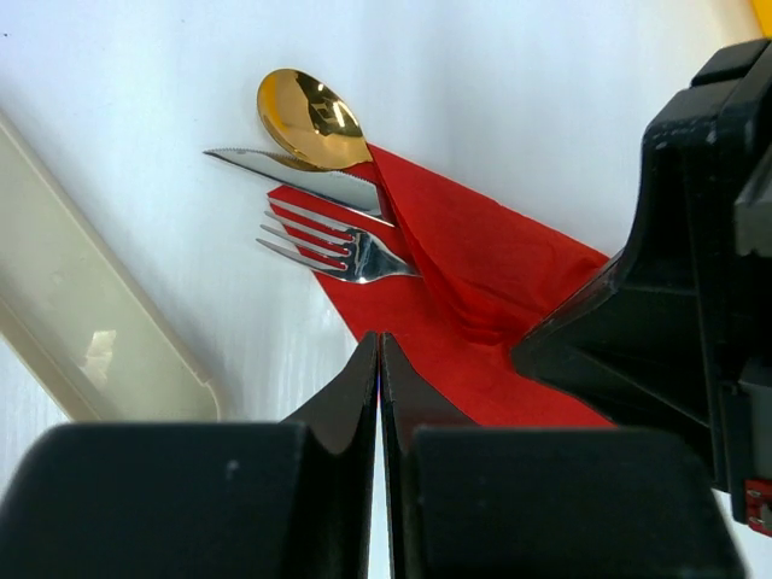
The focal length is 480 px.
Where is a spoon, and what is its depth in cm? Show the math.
Location: (304, 115)
Endpoints: (265, 77), (352, 164)
Size in the image = sqrt((352 - 265)**2 + (164 - 77)**2) = 123 px
True size ~ 5.3 cm
Depth = focal length * true size / size in the image = 480 * 5.3 / 123 = 20.7 cm
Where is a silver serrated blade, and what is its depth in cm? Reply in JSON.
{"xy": [355, 193], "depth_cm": 22.8}
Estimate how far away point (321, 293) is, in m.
0.222
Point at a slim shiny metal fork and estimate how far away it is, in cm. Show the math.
Location: (363, 258)
Endpoints: (330, 275), (348, 225)
Size in the image = sqrt((348 - 330)**2 + (275 - 225)**2) = 53 px
True size ~ 2.5 cm
Depth = focal length * true size / size in the image = 480 * 2.5 / 53 = 22.6 cm
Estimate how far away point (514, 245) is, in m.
0.240
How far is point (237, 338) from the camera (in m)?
0.211
